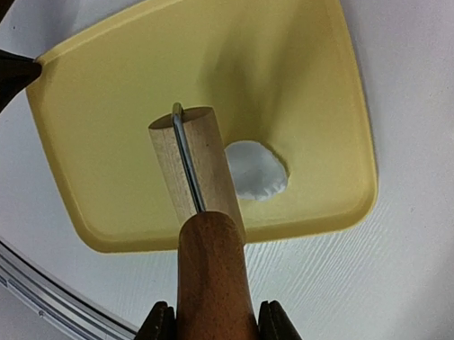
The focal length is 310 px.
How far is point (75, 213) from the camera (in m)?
0.33
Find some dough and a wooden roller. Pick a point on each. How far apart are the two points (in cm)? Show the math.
Dough: at (258, 171), depth: about 25.2 cm
Wooden roller: at (195, 157), depth: about 16.1 cm
Gap in the image plane: about 4.5 cm
Depth gap = 25.2 - 16.1 = 9.1 cm
Straight-line distance = sqrt(gap in the image plane^2 + depth gap^2) = sqrt(4.5^2 + 9.1^2) = 10.2 cm
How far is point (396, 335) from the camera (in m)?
0.26
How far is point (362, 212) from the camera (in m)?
0.23
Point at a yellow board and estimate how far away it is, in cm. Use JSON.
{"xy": [211, 49], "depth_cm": 23.9}
